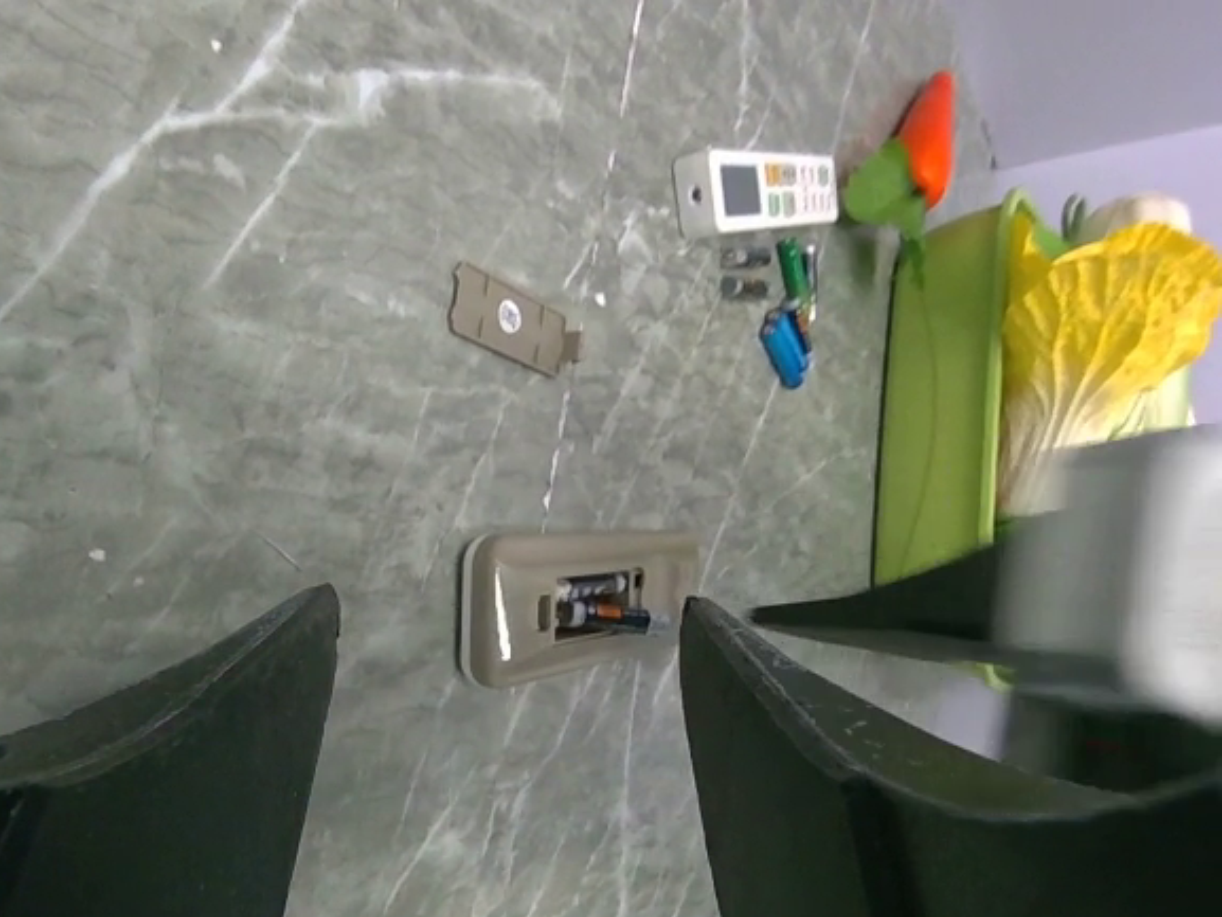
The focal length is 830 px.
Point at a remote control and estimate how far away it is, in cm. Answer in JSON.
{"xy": [729, 191], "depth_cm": 36.5}
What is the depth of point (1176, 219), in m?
0.56
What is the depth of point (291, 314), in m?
0.22
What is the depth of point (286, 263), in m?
0.22
